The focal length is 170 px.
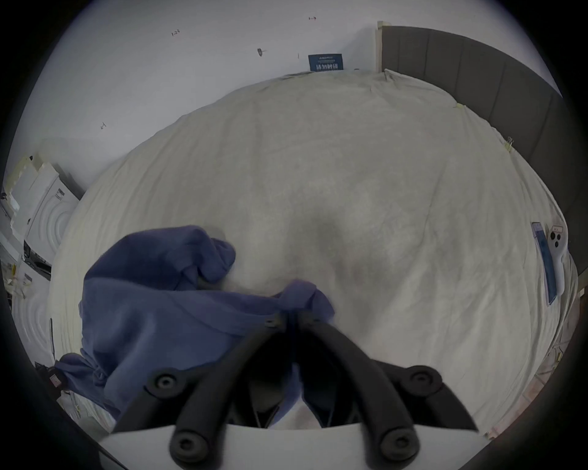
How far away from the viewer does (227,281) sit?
0.496ft

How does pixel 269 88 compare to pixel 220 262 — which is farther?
pixel 269 88

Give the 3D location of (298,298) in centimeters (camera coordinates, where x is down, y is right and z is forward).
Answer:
(4.6, 0.3, 12.3)

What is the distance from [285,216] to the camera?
17.5 cm

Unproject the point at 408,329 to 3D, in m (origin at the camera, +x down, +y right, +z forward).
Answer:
(0.076, 0.091, 0.107)

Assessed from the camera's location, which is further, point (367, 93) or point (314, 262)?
point (367, 93)

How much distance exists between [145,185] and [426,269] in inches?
19.06

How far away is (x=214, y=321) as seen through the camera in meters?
0.115

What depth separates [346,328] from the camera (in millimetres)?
119

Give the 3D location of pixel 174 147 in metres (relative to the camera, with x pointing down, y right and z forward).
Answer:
(-0.231, -0.313, 0.346)

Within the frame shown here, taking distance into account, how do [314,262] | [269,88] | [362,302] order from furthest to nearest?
[269,88] → [314,262] → [362,302]

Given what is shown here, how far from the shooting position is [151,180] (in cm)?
27.8

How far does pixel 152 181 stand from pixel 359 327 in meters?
0.421

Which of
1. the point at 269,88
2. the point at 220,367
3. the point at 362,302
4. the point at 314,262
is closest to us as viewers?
the point at 220,367

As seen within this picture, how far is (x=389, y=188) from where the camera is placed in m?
0.171

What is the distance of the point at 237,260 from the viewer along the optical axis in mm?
160

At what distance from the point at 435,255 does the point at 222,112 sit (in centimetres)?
59.7

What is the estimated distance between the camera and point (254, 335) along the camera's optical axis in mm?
73

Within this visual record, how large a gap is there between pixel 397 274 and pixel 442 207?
4.11 inches

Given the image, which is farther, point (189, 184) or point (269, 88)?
point (269, 88)

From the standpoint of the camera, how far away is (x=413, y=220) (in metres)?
0.149

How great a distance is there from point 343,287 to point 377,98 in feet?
1.457

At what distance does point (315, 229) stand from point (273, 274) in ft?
0.186
